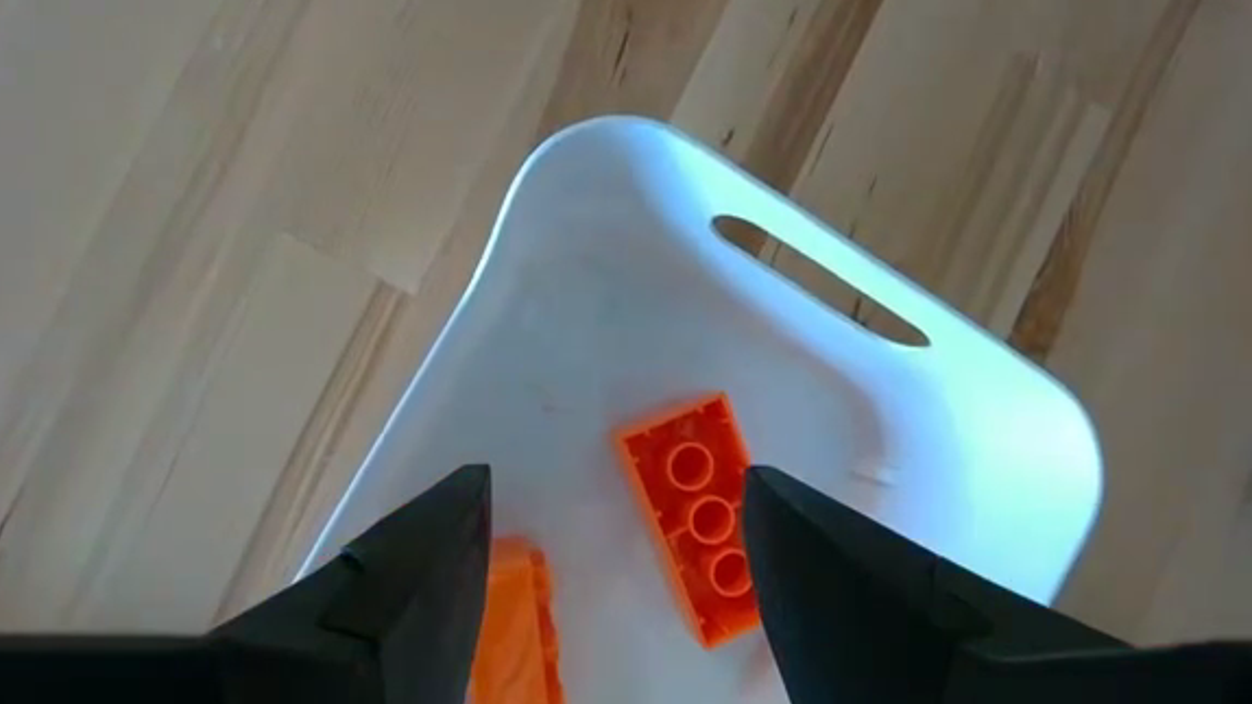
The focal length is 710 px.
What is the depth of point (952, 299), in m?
0.223
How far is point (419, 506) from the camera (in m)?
0.088
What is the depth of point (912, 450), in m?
0.204
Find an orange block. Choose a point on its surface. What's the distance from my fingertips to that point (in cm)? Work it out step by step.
Where the fingertips would meet: at (629, 503), depth ~ 11.0 cm
Orange block: at (694, 515), depth ~ 19.5 cm
Ahead = object depth - fingertip depth = 19.5 - 11.0 = 8.5 cm
Right of the fingertips ~ 2.6 cm
Down from the fingertips ~ 1.8 cm
Distance = sqrt(ahead**2 + right**2 + down**2) = sqrt(8.5**2 + 2.6**2 + 1.8**2) = 9.1 cm
